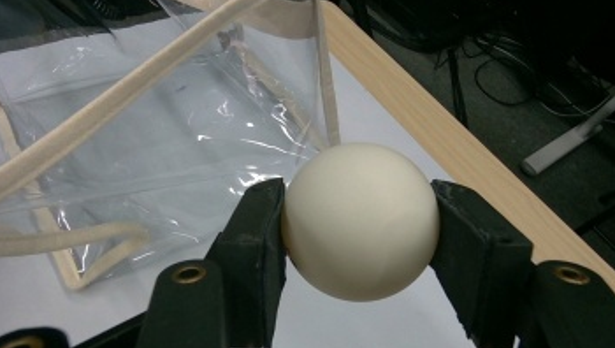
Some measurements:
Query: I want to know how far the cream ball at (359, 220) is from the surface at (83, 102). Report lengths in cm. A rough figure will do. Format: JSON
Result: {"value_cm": 38}
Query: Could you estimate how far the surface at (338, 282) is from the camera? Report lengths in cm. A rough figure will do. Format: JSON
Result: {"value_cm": 8}
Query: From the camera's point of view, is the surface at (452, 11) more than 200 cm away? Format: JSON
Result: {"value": false}
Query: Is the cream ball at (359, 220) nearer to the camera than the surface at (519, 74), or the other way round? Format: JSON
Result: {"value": "cream ball at (359, 220)"}
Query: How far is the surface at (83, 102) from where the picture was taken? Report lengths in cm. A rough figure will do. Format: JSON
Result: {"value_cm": 38}
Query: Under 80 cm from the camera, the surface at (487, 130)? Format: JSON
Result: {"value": false}
